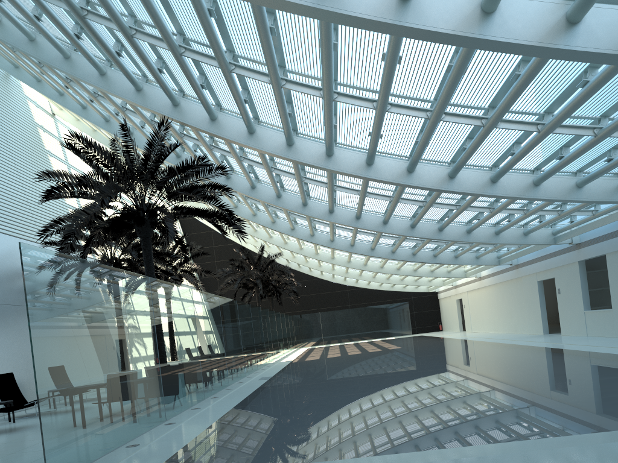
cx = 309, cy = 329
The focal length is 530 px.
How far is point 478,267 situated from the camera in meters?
27.5

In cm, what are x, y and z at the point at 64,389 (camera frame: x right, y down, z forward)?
(-288, 70, 618)

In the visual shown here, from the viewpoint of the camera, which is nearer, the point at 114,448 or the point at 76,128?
the point at 114,448

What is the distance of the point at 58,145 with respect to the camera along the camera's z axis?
2438 cm

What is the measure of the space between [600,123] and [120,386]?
9016 millimetres

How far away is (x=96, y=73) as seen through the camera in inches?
492

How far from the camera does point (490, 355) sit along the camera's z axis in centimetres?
1577

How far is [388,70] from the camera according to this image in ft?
25.2

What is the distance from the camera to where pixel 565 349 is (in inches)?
585

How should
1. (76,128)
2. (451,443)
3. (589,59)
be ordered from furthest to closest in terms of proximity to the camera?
(76,128) > (589,59) > (451,443)

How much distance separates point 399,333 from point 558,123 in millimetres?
33374

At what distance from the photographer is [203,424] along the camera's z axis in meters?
8.95

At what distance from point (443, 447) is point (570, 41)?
15.6 feet

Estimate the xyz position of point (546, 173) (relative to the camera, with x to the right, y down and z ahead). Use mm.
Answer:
(5075, -3337, 11245)

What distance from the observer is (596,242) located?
1683 centimetres

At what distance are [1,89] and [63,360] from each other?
19.7 metres

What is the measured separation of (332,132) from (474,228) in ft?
26.6

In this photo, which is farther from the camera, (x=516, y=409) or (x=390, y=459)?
(x=516, y=409)

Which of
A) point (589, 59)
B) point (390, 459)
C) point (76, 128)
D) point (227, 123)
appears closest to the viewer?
point (390, 459)

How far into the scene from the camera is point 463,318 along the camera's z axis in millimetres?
42636

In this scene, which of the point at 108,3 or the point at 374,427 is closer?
the point at 374,427

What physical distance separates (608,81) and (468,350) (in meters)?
12.5

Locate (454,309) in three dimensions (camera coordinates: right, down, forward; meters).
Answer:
(10.40, -1.42, 37.69)
